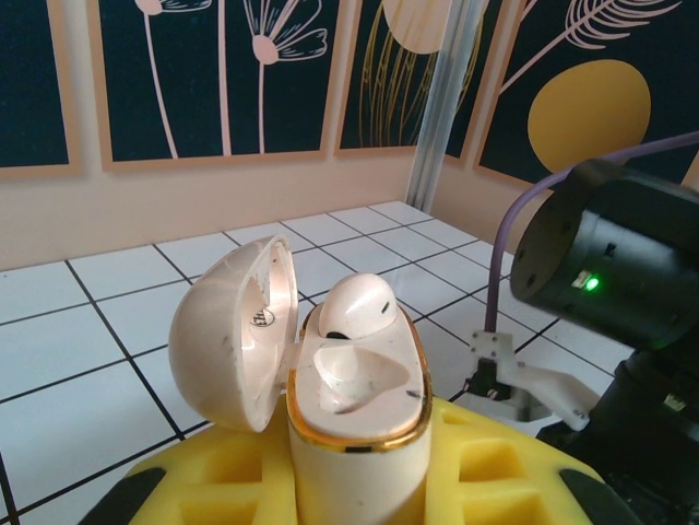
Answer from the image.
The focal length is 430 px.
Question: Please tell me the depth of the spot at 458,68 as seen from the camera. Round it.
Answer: 31 inches

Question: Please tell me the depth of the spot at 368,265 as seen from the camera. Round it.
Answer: 24 inches

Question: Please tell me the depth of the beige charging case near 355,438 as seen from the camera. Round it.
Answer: 2 inches

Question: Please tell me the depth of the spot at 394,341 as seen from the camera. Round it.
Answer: 3 inches

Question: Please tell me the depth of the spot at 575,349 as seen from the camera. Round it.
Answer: 20 inches

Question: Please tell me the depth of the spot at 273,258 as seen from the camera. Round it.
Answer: 4 inches

